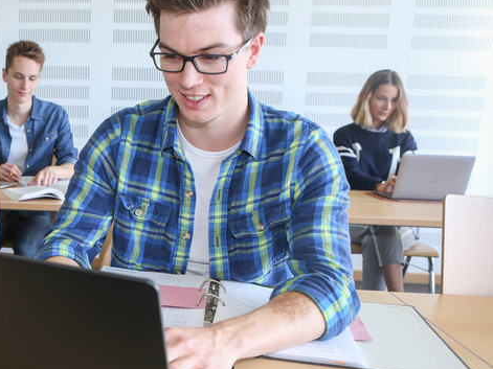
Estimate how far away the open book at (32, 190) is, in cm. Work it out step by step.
Edges: (4, 189), (67, 189)
True span ≈ 26.7 cm
Span in pixels = 67 - 4 = 63 px
Focal length ≈ 490 px
Depth = focal length · true span / span in pixels = 490 · 26.7 / 63 = 207.7 cm
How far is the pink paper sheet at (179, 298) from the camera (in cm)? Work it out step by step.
Edges: (159, 295), (204, 299)
True span ≈ 8.6 cm
Span in pixels = √((204 - 159)² + (299 - 295)²) = 45 px
Depth = focal length · true span / span in pixels = 490 · 8.6 / 45 = 93.6 cm
